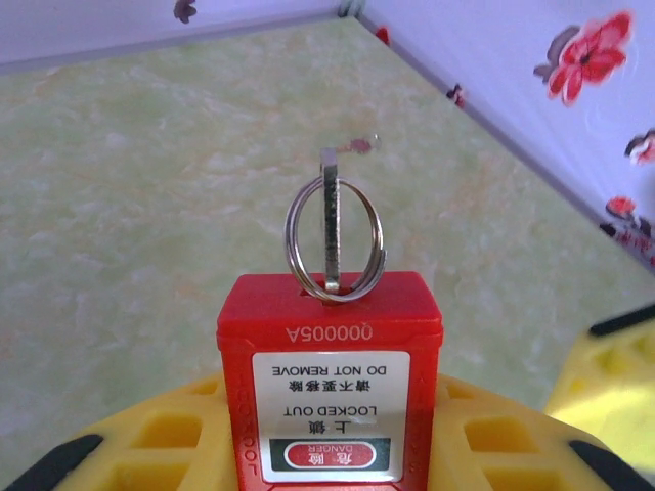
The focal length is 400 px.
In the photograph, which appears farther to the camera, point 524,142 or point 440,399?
point 524,142

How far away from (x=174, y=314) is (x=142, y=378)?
0.168ft

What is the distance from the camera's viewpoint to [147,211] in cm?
34.9

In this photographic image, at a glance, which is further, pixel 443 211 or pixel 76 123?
pixel 443 211

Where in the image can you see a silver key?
(329, 219)

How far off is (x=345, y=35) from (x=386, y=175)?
0.30 metres

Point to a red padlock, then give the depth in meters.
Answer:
(329, 394), 0.069 meters

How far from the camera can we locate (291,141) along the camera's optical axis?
45.5cm

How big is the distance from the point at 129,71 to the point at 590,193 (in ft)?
2.06

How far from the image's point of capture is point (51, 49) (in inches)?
17.07

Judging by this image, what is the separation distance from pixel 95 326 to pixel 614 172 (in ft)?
2.10

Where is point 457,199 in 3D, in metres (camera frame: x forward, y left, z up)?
(0.489, -0.159, 0.055)

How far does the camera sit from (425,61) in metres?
0.67

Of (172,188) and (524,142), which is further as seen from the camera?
(524,142)

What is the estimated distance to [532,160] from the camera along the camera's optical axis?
1.990ft

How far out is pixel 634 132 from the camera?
0.52 m

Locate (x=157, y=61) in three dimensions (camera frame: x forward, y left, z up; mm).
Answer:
(461, 197, 212)

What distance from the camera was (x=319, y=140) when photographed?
47.2 centimetres

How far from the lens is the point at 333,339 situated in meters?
0.07
